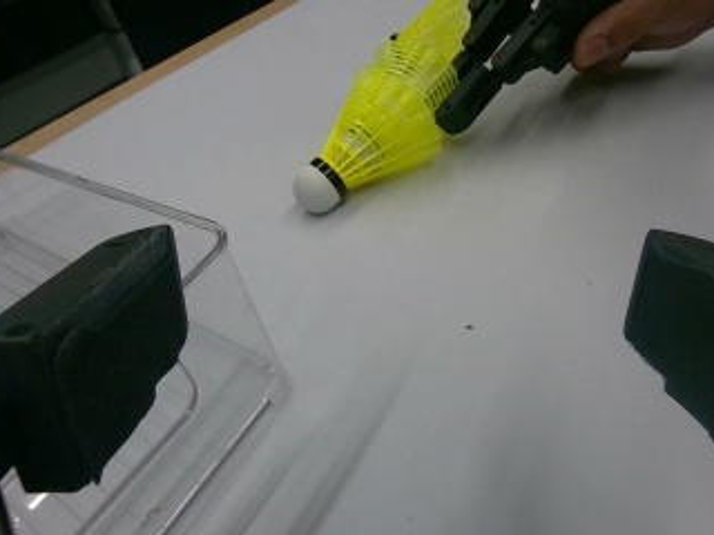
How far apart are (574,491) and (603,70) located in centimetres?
28.4

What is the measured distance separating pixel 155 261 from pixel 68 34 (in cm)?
186.5

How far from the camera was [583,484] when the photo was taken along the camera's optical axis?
149mm

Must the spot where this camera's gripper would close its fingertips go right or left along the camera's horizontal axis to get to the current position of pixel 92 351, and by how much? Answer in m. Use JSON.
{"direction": "left", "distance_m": 0.050}

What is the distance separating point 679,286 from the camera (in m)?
0.074

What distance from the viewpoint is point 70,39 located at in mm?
1563

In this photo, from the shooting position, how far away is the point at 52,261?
283 mm

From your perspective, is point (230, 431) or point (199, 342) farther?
point (230, 431)

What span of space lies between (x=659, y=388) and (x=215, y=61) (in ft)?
1.586

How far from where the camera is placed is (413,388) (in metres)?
0.185

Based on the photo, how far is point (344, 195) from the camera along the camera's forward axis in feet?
0.881

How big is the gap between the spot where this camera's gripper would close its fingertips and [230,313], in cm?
7.2

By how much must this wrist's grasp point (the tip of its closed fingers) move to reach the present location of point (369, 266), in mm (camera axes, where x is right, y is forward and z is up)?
(-7, 127, 3)

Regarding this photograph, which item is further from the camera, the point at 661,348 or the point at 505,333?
the point at 505,333

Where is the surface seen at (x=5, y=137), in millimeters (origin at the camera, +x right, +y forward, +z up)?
(-1085, 1522, 404)

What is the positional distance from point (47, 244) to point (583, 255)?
0.935 feet

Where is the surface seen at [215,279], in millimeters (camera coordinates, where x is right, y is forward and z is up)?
(-41, 143, -4)

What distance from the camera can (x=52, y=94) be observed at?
157.8 centimetres

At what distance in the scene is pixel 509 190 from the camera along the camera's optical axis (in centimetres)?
26.1

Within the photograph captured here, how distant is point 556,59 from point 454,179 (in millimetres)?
91

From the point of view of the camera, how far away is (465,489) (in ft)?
0.509

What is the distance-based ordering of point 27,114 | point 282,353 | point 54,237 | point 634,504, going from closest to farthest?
point 634,504 < point 282,353 < point 54,237 < point 27,114

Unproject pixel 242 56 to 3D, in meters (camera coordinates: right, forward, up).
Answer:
(-0.115, 0.489, 0.212)

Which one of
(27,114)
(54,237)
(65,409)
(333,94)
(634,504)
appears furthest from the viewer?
(27,114)

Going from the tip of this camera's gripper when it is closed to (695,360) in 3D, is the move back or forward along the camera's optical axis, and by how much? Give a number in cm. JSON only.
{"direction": "back", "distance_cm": 3.9}

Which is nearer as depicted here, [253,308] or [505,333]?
[253,308]

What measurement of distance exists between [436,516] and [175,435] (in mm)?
89
